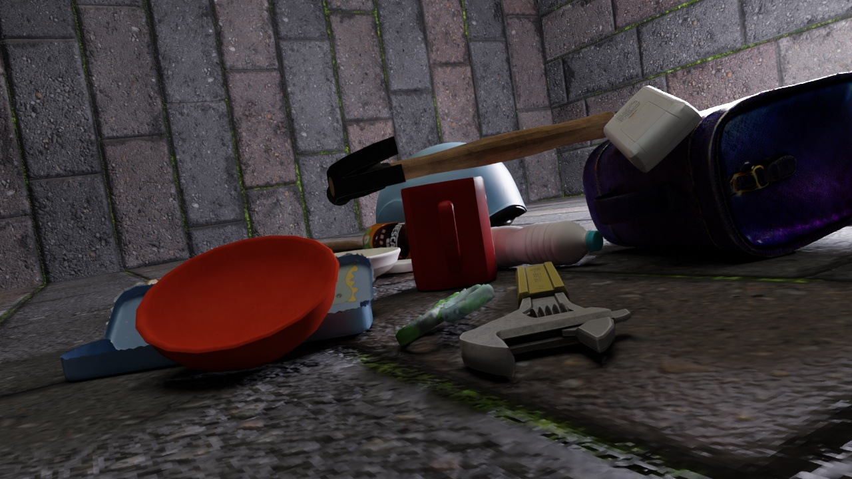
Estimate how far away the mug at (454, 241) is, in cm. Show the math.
Edge pixels: (441, 182), (458, 288)
Real size ≈ 10.0 cm
Size in pixels = sqrt((458 - 441)^2 + (288 - 182)^2) = 107 px
Focal length ≈ 610 px
Depth = focal length * real size / size in pixels = 610 * 10.0 / 107 = 57.0 cm
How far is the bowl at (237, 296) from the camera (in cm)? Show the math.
Edge pixels: (136, 328), (338, 266)
Real size ≈ 13.1 cm
Size in pixels = sqrt((338 - 136)^2 + (328 - 266)^2) = 211 px
Depth = focal length * real size / size in pixels = 610 * 13.1 / 211 = 37.9 cm
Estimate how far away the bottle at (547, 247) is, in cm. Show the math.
Edge pixels: (493, 249), (602, 240)
Real size ≈ 11.0 cm
Size in pixels = sqrt((602 - 493)^2 + (249 - 240)^2) = 109 px
Depth = focal length * real size / size in pixels = 610 * 11.0 / 109 = 61.6 cm
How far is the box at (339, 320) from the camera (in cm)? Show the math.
Edge pixels: (61, 355), (372, 304)
Real size ≈ 23.4 cm
Size in pixels = sqrt((372 - 61)^2 + (355 - 304)^2) = 315 px
Depth = focal length * real size / size in pixels = 610 * 23.4 / 315 = 45.3 cm
